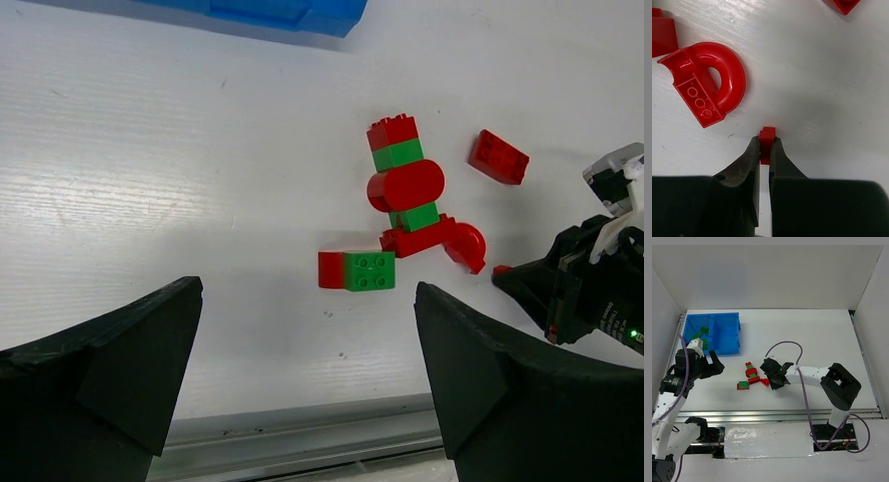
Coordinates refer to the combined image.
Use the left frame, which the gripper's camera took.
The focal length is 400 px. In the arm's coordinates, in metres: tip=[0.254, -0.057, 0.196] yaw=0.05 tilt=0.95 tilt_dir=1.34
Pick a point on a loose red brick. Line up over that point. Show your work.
Loose red brick: at (497, 157)
Where the gripper would land: (235, 266)
Offset right in the picture: about 0.251 m
Offset up in the picture: about 0.106 m
Picture right, in the arm's axes = (cos(yaw), sin(yaw)) = (cos(0.05), sin(0.05)) = (0.999, 0.050)
Picture up, in the arm's axes = (-sin(yaw), cos(yaw)) = (-0.050, 0.999)
Move = offset right * picture right + offset up * picture up = 0.251 * (0.999, 0.050) + 0.106 * (-0.050, 0.999) = (0.245, 0.118) m
Target = tip + move = (0.254, -0.057) + (0.245, 0.118) = (0.499, 0.061) m
Distance to move = sqrt(0.245^2 + 0.118^2) = 0.272 m
Lined up before moving (within 0.02 m)? 0.272 >= 0.02, so no
